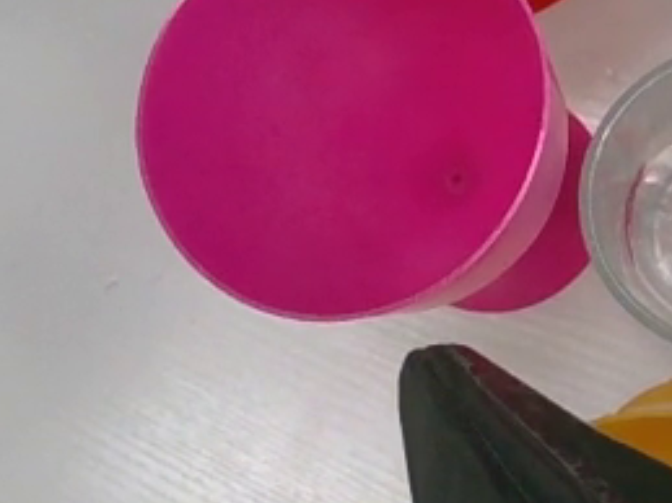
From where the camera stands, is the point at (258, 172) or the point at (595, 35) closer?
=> the point at (258, 172)
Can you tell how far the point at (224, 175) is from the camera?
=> about 24.9 cm
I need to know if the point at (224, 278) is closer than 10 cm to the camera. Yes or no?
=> no
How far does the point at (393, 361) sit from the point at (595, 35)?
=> about 12.6 cm
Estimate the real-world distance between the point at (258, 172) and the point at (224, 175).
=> about 1.3 cm
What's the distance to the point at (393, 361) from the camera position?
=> about 38.6 cm
